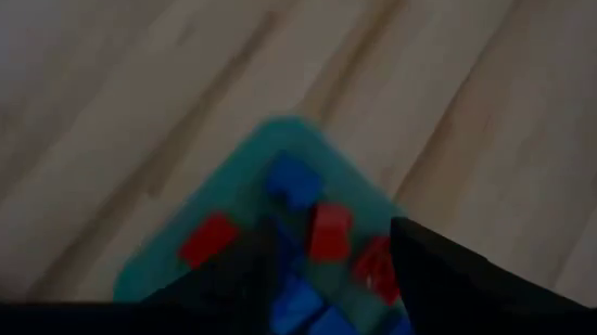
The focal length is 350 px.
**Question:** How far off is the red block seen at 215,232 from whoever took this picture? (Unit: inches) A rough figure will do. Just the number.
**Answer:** 8

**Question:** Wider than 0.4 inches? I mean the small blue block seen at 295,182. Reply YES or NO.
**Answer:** YES

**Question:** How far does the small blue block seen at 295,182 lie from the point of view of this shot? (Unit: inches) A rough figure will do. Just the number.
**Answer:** 8

